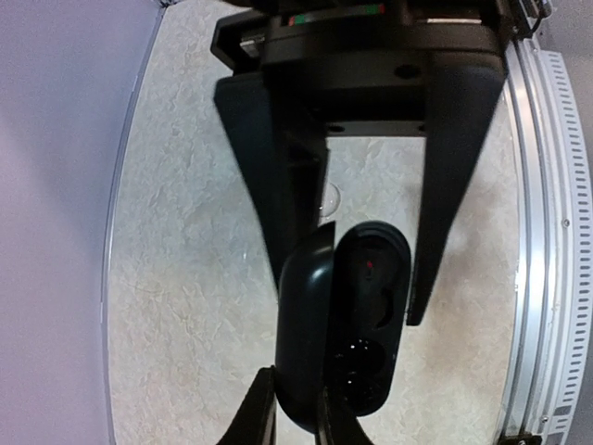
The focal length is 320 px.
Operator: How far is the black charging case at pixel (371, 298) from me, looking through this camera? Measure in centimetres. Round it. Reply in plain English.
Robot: In camera coordinates, the black charging case at pixel (371, 298) has a depth of 9 centimetres.
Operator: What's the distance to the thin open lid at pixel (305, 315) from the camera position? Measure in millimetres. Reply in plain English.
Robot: The thin open lid at pixel (305, 315) has a depth from the camera of 82 millimetres.
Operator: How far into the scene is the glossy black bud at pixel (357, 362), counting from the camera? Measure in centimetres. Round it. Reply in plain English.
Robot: The camera sees the glossy black bud at pixel (357, 362) at a depth of 9 centimetres.
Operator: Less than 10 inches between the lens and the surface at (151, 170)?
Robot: No.
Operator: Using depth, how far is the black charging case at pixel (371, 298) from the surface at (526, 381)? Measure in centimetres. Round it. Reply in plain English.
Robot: The direct distance between the black charging case at pixel (371, 298) and the surface at (526, 381) works out to 41 centimetres.
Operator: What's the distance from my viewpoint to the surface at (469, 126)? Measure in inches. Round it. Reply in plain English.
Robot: Seen from the camera, the surface at (469, 126) lies at a depth of 3 inches.
